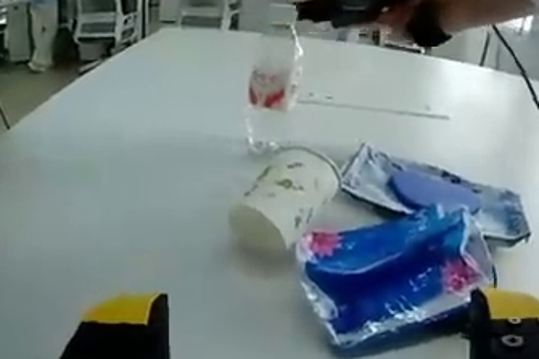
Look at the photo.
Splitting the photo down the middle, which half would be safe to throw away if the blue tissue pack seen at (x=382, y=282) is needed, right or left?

Left

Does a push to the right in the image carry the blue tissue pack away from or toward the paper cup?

Away from

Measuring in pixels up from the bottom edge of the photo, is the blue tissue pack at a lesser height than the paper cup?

Yes

